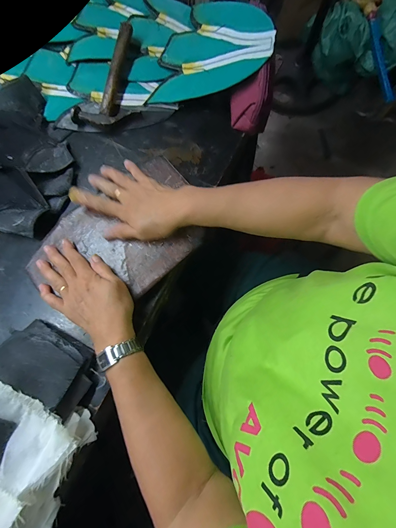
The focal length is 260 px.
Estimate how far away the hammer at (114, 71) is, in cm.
44.8
